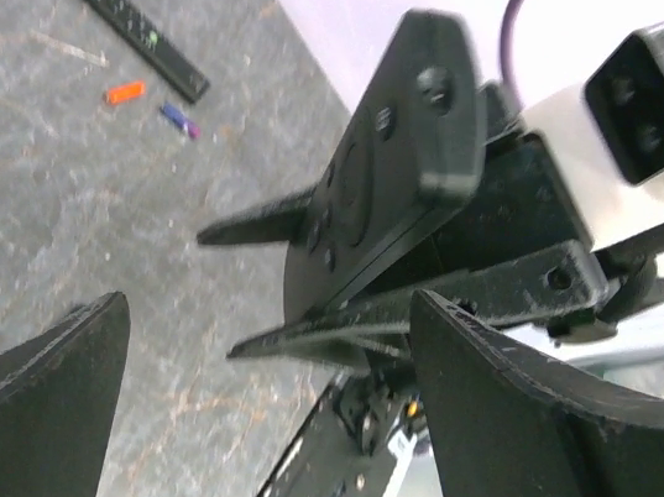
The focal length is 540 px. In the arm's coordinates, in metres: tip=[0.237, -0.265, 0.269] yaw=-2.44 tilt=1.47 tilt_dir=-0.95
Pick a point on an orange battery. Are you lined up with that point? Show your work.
Orange battery: pixel (130, 90)
Going straight down, the gripper lands at: (268, 304)
Offset right in the image: about 0.037 m (measured in the arm's xy plane; from this camera angle, the point appears left of the landing spot)
Offset up in the image: about 0.308 m
Image right, in the arm's axes = (cos(yaw), sin(yaw)) = (cos(-2.44), sin(-2.44)) = (-0.764, -0.645)
Image up, in the arm's axes = (-sin(yaw), cos(yaw)) = (0.645, -0.764)
Move = offset right * image right + offset up * image up = 0.037 * (-0.764, -0.645) + 0.308 * (0.645, -0.764) = (0.170, -0.259) m
New position = tip + move = (0.237, -0.265) + (0.170, -0.259) = (0.407, -0.524) m
Distance to move = sqrt(0.170^2 + (-0.259)^2) = 0.310 m
Lined up (within 0.02 m)? 0.310 >= 0.02, so no
